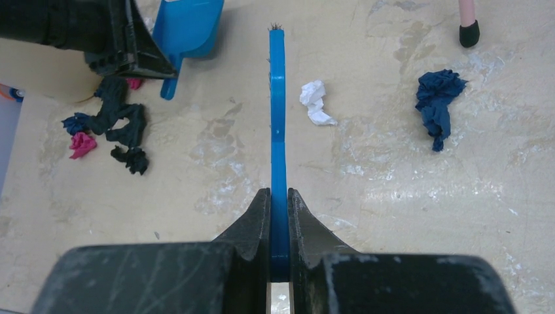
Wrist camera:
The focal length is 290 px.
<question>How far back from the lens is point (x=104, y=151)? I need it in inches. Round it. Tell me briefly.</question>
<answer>Point (x=104, y=151) sits about 20 inches away.</answer>
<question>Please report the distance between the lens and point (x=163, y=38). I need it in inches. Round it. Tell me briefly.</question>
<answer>Close to 18 inches.</answer>
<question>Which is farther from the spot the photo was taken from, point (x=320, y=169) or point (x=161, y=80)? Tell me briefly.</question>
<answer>Point (x=161, y=80) sits farther back.</answer>
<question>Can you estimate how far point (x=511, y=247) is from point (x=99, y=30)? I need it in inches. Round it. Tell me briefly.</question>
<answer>Close to 19 inches.</answer>
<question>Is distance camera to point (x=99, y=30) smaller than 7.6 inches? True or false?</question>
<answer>false</answer>
